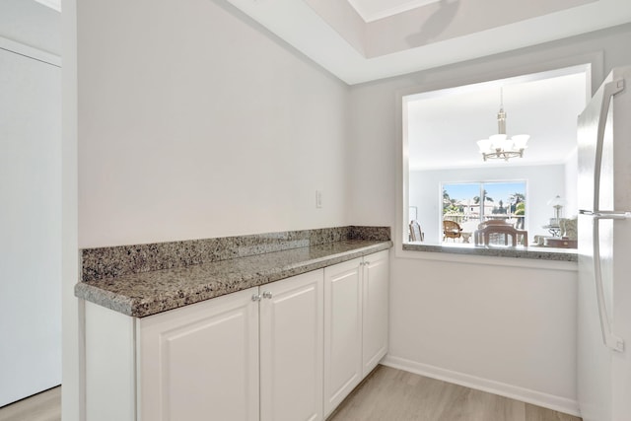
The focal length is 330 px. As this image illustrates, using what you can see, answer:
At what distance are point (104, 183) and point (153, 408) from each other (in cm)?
75

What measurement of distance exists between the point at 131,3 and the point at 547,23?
199 cm

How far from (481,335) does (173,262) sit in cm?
198

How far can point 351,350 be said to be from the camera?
6.42ft

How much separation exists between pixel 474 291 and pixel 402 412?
0.89 m

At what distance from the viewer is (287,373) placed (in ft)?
4.69

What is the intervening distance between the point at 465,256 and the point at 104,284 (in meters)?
2.06

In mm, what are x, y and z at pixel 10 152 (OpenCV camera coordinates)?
(-1736, -331, 1881)

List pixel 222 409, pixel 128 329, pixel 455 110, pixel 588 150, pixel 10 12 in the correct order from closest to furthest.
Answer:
1. pixel 128 329
2. pixel 222 409
3. pixel 588 150
4. pixel 10 12
5. pixel 455 110

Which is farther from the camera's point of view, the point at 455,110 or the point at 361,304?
the point at 455,110

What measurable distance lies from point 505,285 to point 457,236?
5506 mm

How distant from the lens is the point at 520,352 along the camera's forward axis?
6.80 feet

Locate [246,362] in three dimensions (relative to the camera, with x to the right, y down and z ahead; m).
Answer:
(-0.25, 0.56, 1.22)

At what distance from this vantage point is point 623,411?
119 cm

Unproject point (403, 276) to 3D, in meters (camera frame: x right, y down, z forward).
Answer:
(0.66, 0.49, 2.46)

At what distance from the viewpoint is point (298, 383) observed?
1498 mm

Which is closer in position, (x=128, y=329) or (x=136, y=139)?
(x=128, y=329)

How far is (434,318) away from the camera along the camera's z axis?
2.34 m

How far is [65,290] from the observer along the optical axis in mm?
1135

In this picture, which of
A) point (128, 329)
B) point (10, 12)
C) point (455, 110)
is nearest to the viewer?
point (128, 329)

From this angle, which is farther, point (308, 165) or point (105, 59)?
point (308, 165)

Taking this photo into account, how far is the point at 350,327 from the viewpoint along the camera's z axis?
194cm

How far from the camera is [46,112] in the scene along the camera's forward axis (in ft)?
6.67
